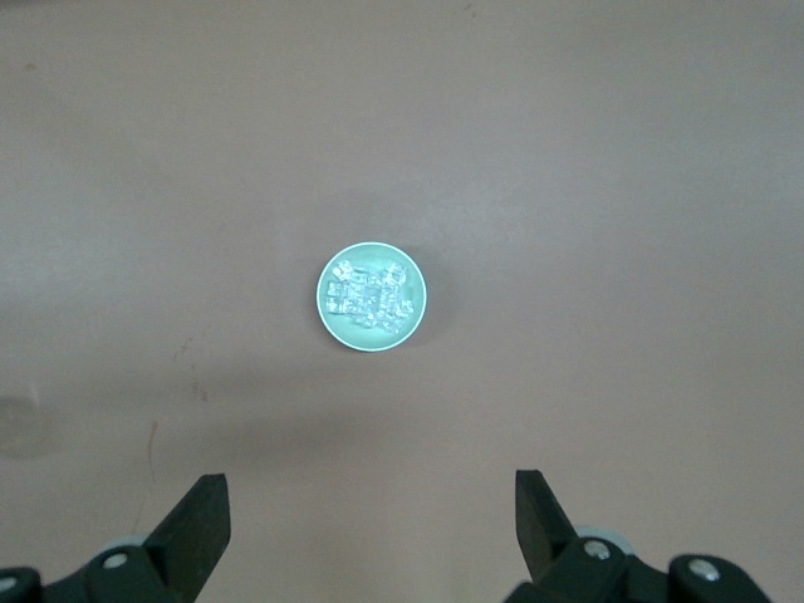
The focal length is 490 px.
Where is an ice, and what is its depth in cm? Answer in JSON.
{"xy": [368, 294], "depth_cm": 62.5}
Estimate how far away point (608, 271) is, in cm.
65.8
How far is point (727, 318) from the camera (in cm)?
66.9
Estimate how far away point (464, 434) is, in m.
0.664
